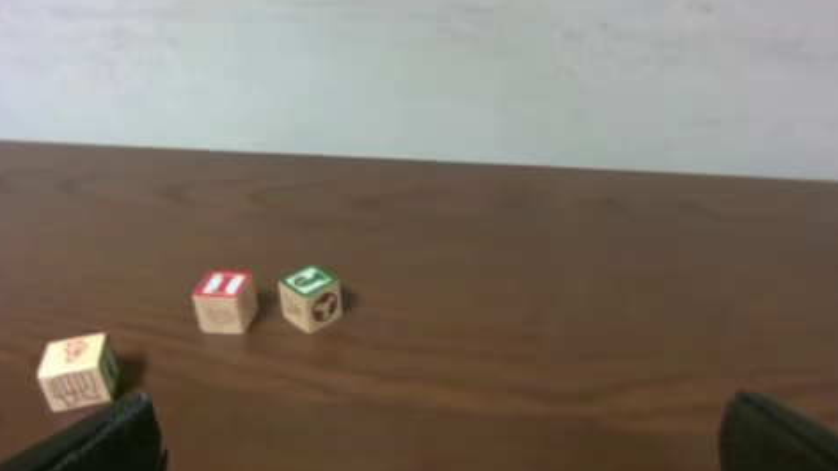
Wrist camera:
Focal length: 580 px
Prompt: From the camera's view, the space between the cube at 79,361 and the red-and-white block at 226,301 lies on which side of the red-and-white block at 226,301, right or left?
Response: left

Prompt: To slide the red-and-white block at 226,301 until it touches the cube at 79,361, which way, right or left, must the red-and-white block at 226,301 be pushed as seen in the image?
Response: left

